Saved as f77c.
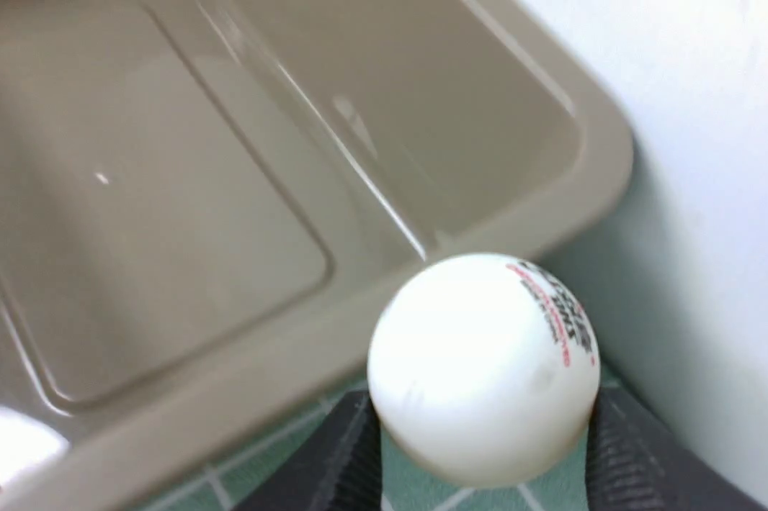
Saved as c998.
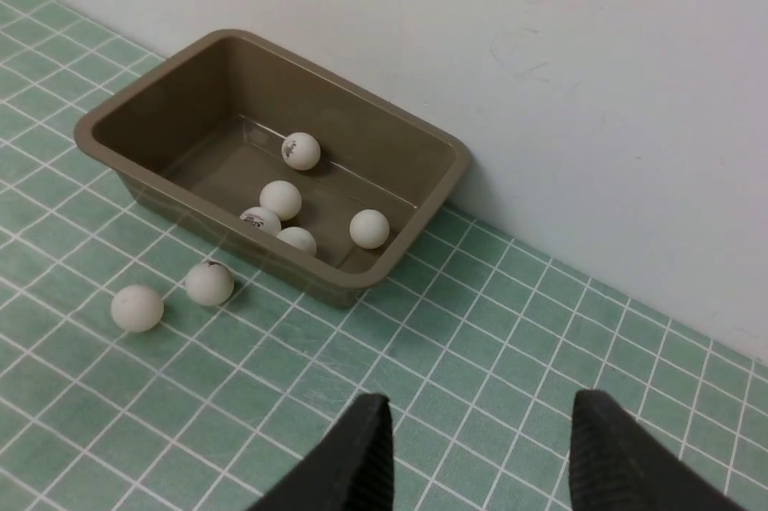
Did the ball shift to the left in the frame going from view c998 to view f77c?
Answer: no
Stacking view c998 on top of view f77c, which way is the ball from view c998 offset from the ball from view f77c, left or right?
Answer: left
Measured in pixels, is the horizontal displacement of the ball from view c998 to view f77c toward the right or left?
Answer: right
